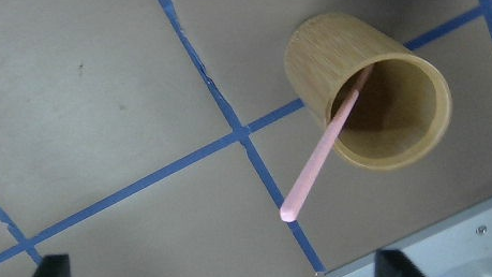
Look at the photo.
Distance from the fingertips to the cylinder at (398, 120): 25.3cm.
